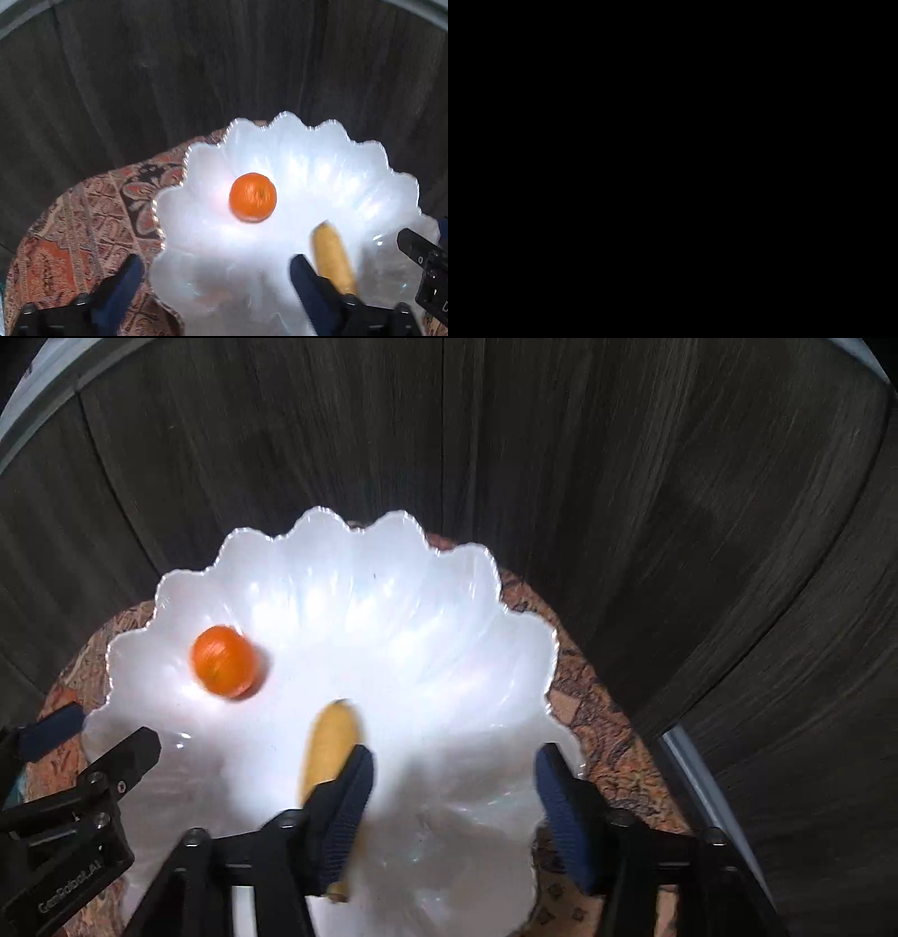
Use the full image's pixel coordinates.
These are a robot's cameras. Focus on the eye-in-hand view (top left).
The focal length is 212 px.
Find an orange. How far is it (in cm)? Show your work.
Position in the image: (253, 197)
Edge pixels: (253, 172), (253, 222)
Span in the image = 222 - 172 = 50 px
True span ≈ 4.9 cm
Depth = focal length × true span / span in the image = 212 × 4.9 / 50 = 20.8 cm
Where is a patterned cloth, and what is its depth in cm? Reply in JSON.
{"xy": [87, 213], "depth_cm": 23.9}
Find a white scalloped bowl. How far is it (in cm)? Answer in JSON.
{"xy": [372, 172], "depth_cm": 19.8}
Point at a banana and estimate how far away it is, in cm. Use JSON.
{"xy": [333, 258], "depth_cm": 17.0}
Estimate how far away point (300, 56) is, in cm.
34.8
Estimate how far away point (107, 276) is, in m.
0.19
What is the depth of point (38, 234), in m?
0.22
